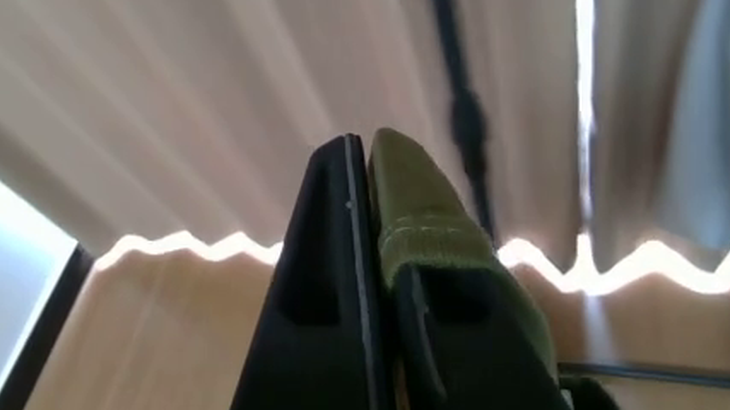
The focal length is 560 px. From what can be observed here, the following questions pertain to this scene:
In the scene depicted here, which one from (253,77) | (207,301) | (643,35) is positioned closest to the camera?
(643,35)

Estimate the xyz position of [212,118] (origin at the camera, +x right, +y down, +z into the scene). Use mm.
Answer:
(-302, -171, 1070)

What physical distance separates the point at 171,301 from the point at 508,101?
1.04 metres

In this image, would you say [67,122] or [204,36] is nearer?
[204,36]

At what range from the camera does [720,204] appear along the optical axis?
0.71 metres

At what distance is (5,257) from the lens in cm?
136.2

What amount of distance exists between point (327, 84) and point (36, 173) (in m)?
0.90

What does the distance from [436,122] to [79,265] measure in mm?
1183

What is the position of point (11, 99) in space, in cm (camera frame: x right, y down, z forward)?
(-77.9, -23.1, 114.7)

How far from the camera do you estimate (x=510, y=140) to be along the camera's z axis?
0.95 metres

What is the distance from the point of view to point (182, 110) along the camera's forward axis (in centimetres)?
106.6

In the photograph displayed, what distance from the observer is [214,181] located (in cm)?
127.3

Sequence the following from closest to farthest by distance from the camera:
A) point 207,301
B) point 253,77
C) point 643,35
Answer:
point 643,35 < point 253,77 < point 207,301

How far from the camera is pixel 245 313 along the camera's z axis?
1.39 m

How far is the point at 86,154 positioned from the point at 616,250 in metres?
1.20

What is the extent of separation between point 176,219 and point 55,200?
13.02 inches

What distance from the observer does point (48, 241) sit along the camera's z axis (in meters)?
1.47

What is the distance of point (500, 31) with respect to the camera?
0.77 metres

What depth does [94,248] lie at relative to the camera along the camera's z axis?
155.9 cm

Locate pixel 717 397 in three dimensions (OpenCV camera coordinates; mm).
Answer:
(632, 345, 1049)

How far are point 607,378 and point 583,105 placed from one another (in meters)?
0.59

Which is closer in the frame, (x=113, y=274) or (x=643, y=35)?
(x=643, y=35)
